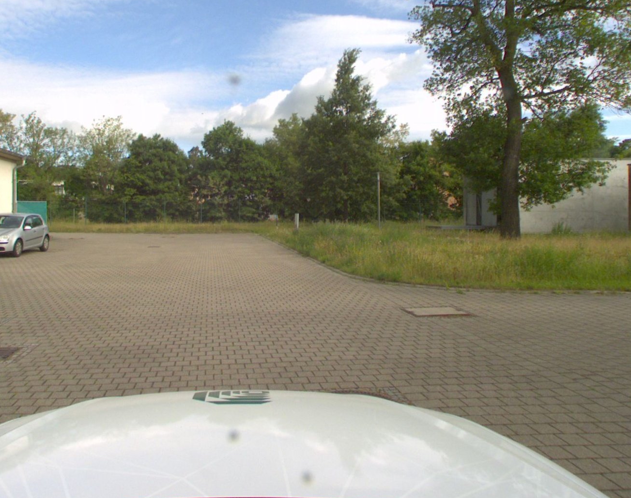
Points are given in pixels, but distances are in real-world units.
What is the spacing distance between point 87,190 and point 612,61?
50.4 metres

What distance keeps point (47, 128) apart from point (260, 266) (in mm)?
45256

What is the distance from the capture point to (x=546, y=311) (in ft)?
25.3

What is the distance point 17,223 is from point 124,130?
1367 inches

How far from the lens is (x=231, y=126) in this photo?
1955 inches

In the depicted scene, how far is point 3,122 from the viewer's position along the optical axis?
4408 centimetres

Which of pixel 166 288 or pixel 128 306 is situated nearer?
pixel 128 306

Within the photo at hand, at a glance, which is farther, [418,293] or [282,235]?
[282,235]

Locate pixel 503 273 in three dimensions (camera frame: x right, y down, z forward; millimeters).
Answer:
(3502, 437, 10112)

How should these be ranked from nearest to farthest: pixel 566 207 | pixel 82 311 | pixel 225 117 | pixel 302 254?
1. pixel 82 311
2. pixel 302 254
3. pixel 566 207
4. pixel 225 117

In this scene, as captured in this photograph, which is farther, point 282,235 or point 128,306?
point 282,235

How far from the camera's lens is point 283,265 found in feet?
41.9

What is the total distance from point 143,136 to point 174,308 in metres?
45.5

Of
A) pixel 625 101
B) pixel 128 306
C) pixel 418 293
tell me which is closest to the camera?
pixel 128 306

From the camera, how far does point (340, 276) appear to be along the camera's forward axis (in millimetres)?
10875

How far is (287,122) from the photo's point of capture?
50.9 metres

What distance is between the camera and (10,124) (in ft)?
141

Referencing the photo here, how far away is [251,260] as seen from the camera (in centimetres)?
1382

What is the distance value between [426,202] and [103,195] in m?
34.3

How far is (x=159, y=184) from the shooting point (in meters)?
53.9

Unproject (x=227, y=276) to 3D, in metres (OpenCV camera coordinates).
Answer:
(-2.11, 0.63, 10.73)

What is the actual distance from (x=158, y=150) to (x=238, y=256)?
36.4 m

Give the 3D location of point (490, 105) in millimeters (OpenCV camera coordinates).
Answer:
(6741, -5776, 20255)
